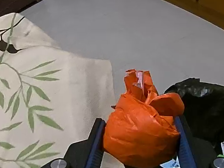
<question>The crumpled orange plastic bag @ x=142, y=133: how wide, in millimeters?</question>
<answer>34 millimeters</answer>
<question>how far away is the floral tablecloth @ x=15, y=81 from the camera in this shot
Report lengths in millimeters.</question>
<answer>199 millimeters</answer>
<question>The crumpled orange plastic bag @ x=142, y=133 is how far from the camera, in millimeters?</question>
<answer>97 millimeters</answer>
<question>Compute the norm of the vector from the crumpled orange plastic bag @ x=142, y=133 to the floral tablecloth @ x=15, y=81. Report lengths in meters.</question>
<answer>0.168 meters</answer>
